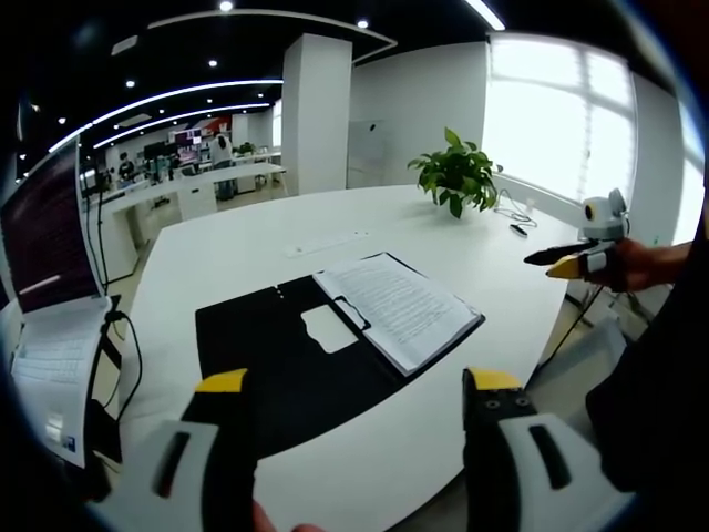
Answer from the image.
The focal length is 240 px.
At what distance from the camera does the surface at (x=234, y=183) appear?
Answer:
413cm or so.
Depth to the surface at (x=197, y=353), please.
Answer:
It's roughly 30cm from the lens.
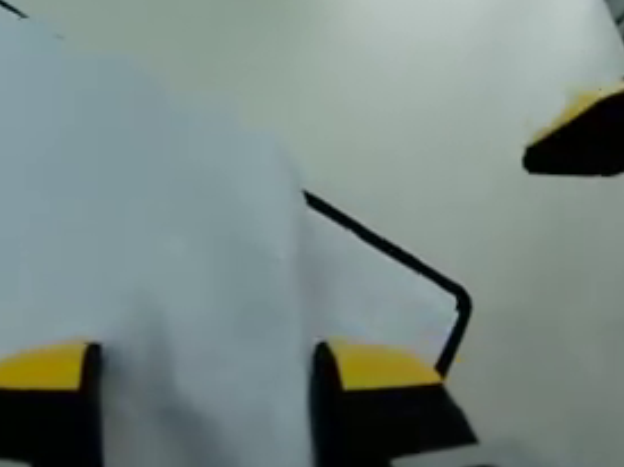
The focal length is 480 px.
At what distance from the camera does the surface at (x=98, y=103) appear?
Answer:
18cm or so.
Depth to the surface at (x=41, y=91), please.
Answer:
It's roughly 18cm from the lens.
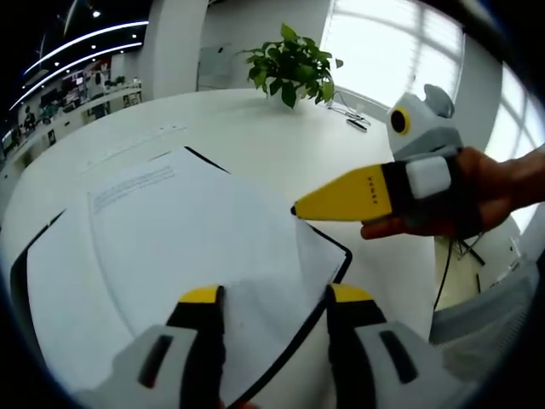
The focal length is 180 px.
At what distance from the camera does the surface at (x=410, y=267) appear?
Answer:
17cm or so.
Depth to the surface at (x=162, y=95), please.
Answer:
It's roughly 183cm from the lens.
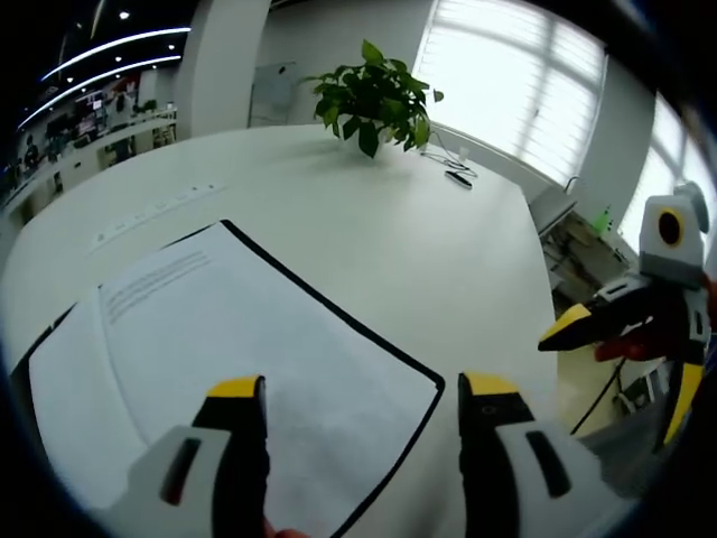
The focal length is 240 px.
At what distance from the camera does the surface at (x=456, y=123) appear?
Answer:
175cm or so.
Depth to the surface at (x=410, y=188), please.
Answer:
It's roughly 52cm from the lens.
